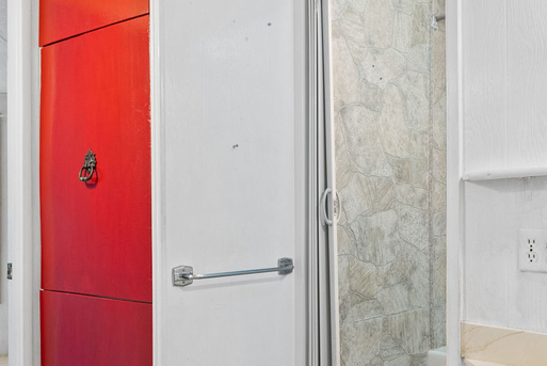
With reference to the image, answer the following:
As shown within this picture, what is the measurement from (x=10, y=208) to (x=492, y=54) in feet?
5.62

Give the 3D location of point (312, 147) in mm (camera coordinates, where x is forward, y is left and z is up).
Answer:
(2057, -150, 127)

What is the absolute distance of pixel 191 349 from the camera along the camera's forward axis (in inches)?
66.2

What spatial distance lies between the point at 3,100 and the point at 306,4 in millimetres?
3953

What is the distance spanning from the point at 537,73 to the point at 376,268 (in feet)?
4.03

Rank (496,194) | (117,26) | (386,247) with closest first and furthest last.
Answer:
(496,194) → (117,26) → (386,247)

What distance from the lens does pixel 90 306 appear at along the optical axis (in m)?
1.83

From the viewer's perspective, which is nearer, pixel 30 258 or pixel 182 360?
pixel 182 360

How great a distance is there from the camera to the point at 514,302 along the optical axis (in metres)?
1.46

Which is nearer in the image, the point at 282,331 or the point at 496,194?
the point at 496,194

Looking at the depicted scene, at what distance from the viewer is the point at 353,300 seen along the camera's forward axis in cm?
231

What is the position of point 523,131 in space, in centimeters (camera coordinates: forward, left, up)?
(148, -68, 14)

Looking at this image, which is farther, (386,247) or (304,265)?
(386,247)

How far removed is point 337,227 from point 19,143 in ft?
3.98

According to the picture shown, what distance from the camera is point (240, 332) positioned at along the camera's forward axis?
1.83 m

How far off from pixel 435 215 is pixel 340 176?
2.81ft

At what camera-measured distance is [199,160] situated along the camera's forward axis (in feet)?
5.75

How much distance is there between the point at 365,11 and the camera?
2.49 m

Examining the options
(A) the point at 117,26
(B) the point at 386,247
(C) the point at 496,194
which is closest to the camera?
(C) the point at 496,194

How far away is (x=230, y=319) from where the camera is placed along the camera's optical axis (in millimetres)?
1804

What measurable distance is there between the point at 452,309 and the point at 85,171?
1.26 m

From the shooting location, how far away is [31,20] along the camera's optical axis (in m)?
2.09

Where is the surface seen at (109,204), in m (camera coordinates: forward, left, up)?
(1.78, 0.53, -0.07)
